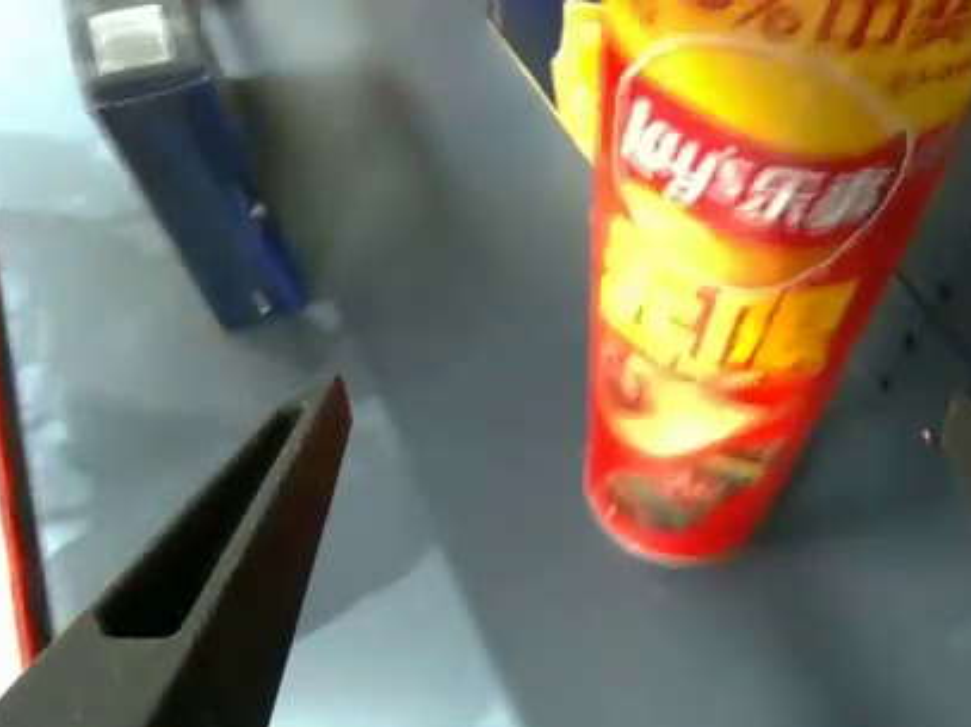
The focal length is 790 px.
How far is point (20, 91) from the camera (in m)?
0.395
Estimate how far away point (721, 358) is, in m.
0.168
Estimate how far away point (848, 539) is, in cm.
28.4
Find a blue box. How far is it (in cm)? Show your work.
Position in the image: (194, 191)
Edge pixels: (135, 175), (241, 134)
Size in pixels = sqrt((241 - 135)**2 + (175 - 134)**2) = 114 px
Physical size ~ 3.4 cm
Distance = focal length * physical size / size in pixels = 790 * 3.4 / 114 = 23.6 cm
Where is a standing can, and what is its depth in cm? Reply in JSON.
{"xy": [759, 311], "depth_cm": 15.3}
